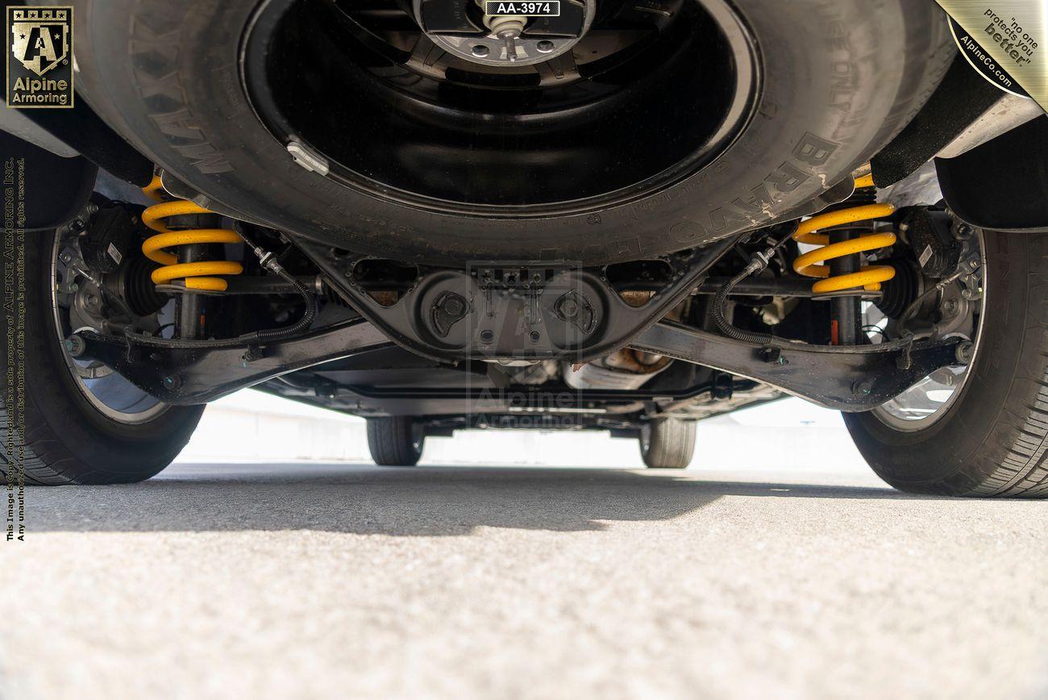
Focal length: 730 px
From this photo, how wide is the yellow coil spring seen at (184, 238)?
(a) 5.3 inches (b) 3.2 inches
a

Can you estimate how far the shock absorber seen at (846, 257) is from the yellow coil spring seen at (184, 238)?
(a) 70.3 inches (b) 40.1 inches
b

